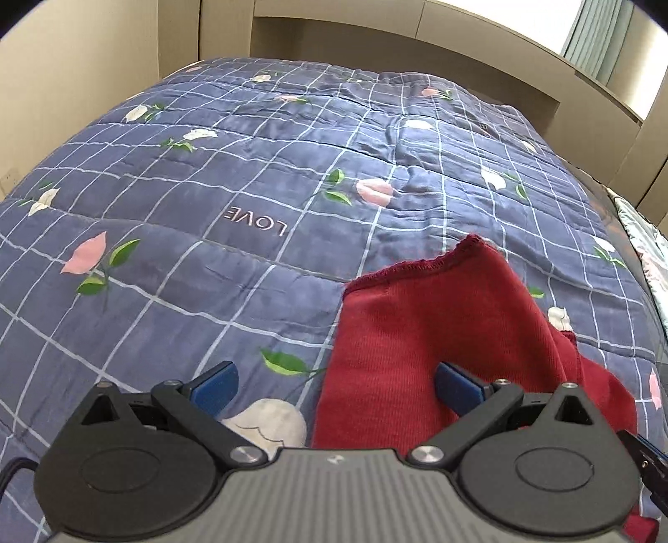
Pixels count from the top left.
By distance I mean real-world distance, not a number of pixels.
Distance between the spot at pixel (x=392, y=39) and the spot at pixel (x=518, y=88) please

approximately 702 mm

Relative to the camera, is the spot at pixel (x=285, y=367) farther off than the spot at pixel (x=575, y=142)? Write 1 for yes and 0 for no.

0

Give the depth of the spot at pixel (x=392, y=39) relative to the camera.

approximately 1128 mm

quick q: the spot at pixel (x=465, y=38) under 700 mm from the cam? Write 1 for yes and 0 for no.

0

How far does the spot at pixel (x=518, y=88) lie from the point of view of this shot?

approximately 1167 mm

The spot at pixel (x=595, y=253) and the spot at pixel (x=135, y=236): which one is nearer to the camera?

the spot at pixel (x=135, y=236)

